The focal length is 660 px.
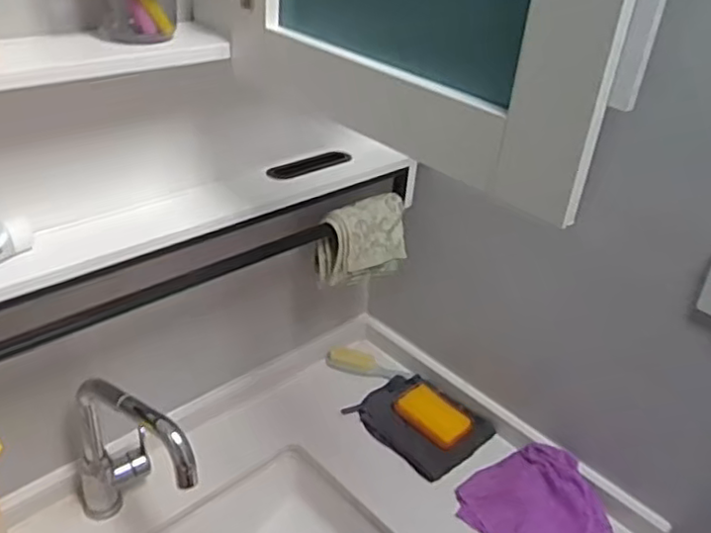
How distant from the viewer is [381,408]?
103.8 centimetres

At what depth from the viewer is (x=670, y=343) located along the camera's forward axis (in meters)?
0.80

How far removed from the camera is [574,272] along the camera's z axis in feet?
2.82

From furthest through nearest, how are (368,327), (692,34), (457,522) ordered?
(368,327), (457,522), (692,34)

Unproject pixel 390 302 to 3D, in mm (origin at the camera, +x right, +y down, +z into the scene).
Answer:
(61, 62, 1171)

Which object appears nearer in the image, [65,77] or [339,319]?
[65,77]

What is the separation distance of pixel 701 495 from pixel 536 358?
0.27 meters

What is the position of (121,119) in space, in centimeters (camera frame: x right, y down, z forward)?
(-26.7, -16.8, 74.9)

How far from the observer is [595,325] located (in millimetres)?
877

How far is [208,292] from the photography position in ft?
3.33

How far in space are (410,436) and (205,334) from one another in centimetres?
34.8

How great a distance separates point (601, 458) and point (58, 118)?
0.86 meters

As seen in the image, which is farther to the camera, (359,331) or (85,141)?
(359,331)

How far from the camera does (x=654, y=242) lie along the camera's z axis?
0.72 m

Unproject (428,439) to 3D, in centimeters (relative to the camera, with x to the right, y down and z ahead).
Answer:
(11.1, 26.1, 101.1)

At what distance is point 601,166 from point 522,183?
1.130 feet

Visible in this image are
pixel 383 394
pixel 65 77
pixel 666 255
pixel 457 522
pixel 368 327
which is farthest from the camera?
pixel 368 327

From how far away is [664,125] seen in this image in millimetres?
607

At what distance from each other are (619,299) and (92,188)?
65.1 centimetres

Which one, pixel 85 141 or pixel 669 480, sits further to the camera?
pixel 669 480

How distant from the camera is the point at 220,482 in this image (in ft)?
3.24

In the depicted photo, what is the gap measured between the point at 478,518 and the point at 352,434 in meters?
0.22

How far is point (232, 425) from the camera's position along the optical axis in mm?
999
